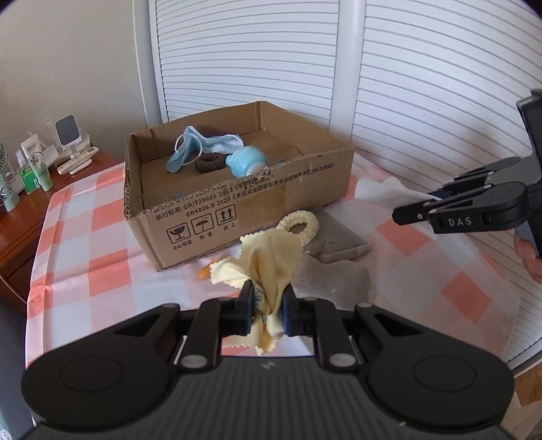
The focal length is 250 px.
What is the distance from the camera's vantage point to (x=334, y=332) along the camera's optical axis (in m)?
0.07

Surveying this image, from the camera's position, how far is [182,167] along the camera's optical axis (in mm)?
367

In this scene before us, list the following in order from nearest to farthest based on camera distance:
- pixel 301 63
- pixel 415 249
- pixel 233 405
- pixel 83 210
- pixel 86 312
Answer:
pixel 233 405 → pixel 86 312 → pixel 415 249 → pixel 83 210 → pixel 301 63

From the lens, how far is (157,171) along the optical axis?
0.36m

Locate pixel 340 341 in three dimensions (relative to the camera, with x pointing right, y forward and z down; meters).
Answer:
(0.021, 0.067, 0.034)

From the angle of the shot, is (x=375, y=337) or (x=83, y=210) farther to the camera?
(x=83, y=210)

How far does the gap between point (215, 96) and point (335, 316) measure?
0.77 meters

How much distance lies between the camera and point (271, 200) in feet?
0.84

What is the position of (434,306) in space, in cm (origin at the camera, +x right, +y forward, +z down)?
(16.4, 20.2, 7.9)

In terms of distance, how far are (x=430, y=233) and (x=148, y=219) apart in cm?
31.8

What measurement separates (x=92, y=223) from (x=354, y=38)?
524 mm

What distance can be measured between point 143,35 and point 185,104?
0.36 metres

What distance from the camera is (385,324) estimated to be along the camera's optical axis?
7.7 centimetres

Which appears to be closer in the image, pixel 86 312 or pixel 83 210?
pixel 86 312

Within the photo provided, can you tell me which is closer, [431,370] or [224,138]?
[431,370]

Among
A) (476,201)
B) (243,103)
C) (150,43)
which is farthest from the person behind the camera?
(150,43)

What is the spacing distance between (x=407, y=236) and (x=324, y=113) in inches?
14.30

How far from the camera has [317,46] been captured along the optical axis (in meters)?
0.42

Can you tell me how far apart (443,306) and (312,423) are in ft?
0.78

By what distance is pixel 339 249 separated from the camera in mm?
245

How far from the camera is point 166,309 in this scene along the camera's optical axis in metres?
0.09

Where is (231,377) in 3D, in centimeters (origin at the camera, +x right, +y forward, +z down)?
(-0.9, 5.2, 3.6)

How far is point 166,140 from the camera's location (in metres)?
0.39
